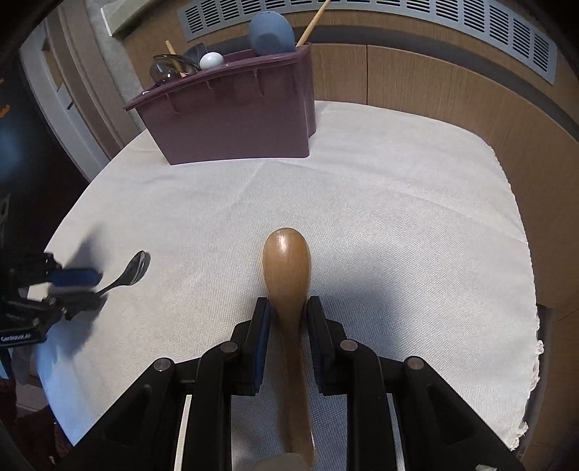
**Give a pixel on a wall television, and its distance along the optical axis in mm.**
I can't spot any wall television.

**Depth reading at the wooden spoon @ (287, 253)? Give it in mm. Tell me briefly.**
116 mm or so.

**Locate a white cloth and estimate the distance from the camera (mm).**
(398, 203), 158 mm

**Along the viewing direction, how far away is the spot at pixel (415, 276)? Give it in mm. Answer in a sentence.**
The spot at pixel (415, 276) sits about 124 mm away.

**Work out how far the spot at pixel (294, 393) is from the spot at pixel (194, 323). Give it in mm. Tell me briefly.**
Somewhere around 76 mm.

